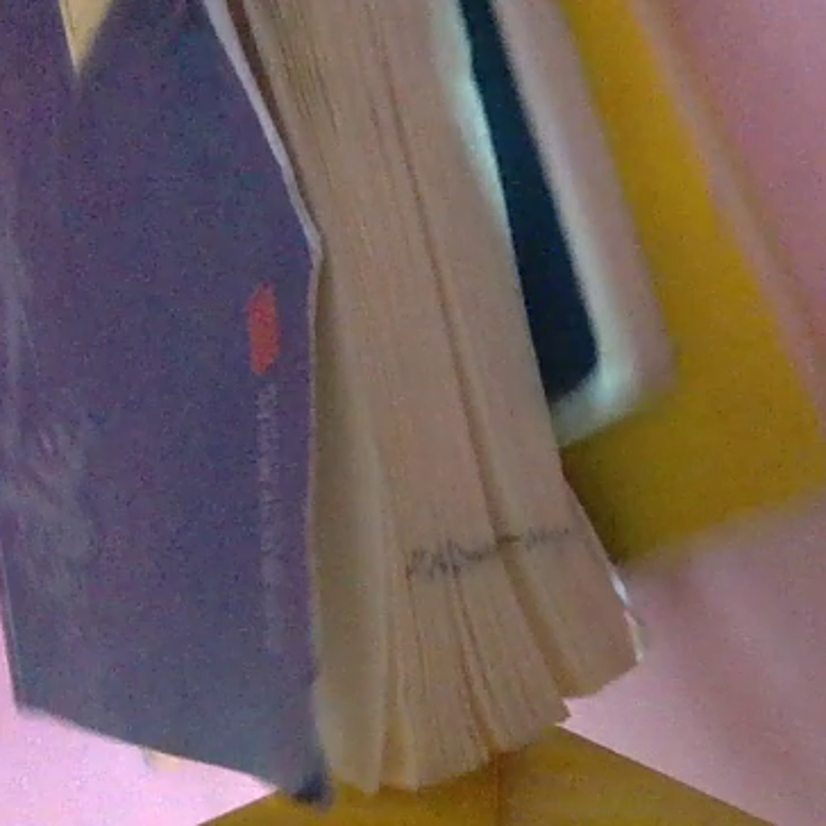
* **lateral gap from the fingertips to the purple-covered book seen at column 105, row 309:** 45 mm to the left.
* **TCP approach offset of the purple-covered book seen at column 105, row 309:** 29 mm.
